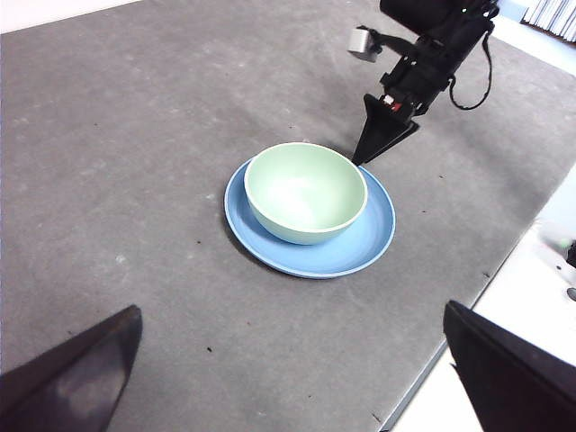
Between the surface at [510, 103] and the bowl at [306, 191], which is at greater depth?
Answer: surface at [510, 103]
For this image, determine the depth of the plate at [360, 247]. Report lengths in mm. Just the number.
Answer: 462
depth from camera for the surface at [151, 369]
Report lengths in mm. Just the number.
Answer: 356
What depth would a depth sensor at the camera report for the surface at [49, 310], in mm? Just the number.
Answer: 378
